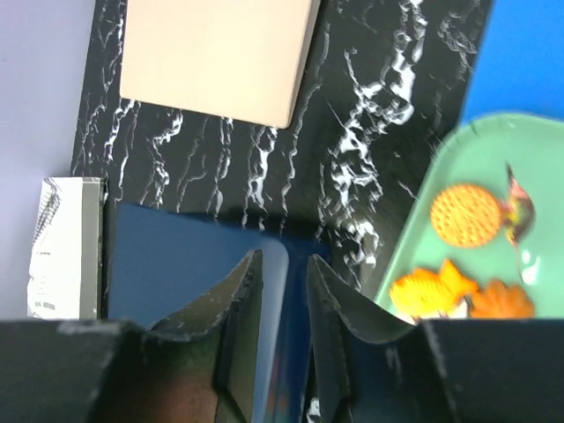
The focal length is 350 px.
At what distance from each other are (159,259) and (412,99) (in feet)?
0.906

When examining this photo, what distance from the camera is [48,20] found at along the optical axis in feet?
1.799

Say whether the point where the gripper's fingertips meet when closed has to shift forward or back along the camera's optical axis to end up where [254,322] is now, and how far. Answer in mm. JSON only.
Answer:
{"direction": "back", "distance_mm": 27}

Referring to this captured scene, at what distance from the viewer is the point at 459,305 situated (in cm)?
26.1

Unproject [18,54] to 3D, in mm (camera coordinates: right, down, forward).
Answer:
(-416, -251, 532)

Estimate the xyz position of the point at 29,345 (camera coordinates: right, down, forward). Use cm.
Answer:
(-2.4, 1.2, 3.2)

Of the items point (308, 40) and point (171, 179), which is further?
point (171, 179)

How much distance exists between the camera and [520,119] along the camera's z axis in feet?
0.770

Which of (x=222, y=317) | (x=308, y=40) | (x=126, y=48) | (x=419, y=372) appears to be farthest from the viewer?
(x=126, y=48)

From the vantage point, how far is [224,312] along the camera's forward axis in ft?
0.272

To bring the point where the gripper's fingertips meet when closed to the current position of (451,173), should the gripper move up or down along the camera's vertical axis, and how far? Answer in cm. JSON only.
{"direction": "up", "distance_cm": 5.2}

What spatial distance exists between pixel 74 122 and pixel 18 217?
0.644 ft

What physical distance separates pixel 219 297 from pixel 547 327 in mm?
75

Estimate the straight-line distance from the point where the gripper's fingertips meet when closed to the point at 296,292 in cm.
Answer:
14.5

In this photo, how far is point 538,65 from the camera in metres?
0.247

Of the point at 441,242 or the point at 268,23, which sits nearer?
the point at 441,242

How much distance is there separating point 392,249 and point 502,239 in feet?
0.288

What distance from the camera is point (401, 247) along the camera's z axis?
278mm

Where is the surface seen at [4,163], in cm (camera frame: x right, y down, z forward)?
(-46.3, -8.5, 56.2)

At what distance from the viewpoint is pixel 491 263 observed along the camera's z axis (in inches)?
10.07

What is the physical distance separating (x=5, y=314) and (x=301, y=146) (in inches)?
25.89

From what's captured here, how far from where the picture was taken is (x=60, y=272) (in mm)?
586

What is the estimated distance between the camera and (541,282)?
240mm

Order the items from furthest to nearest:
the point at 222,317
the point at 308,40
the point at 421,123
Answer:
the point at 308,40, the point at 421,123, the point at 222,317

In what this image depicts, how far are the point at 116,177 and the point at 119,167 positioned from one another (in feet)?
0.051

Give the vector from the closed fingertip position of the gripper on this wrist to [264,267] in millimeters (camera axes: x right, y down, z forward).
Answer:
(-15, 22, 128)

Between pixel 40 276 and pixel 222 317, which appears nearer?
pixel 222 317
